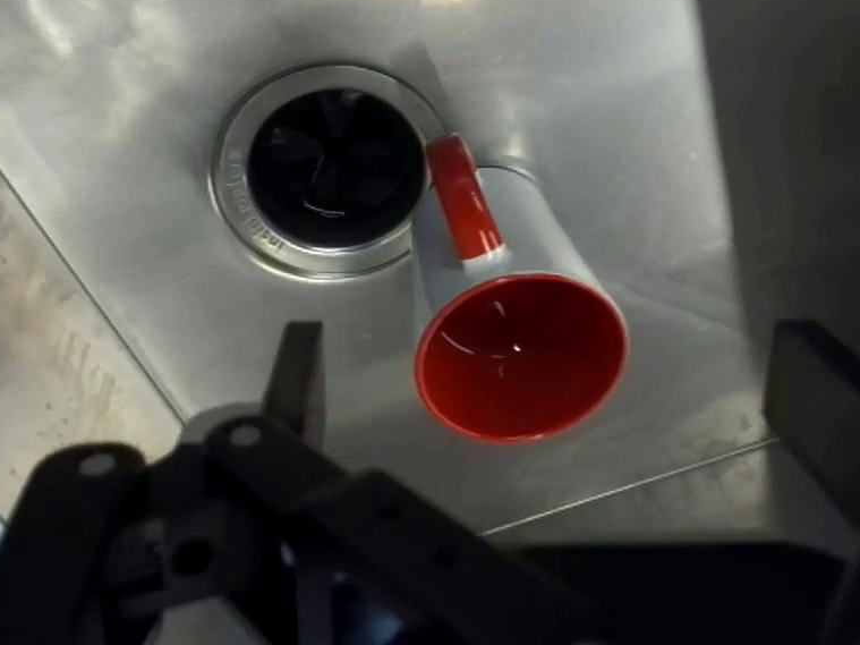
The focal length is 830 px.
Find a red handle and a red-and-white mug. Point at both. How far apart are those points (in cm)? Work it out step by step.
Red handle: at (452, 164), depth ≈ 32.7 cm
Red-and-white mug: at (522, 337), depth ≈ 38.5 cm
Offset across the image ≈ 8.3 cm
Depth offset = 38.5 - 32.7 = 5.8 cm
Total distance = sqrt(offset across the image^2 + depth offset^2) = sqrt(8.3^2 + 5.8^2) = 10.1 cm
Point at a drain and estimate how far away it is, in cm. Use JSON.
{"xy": [331, 127], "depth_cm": 42.0}
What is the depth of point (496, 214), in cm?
35.7
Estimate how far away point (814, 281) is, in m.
0.462
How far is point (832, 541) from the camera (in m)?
0.581
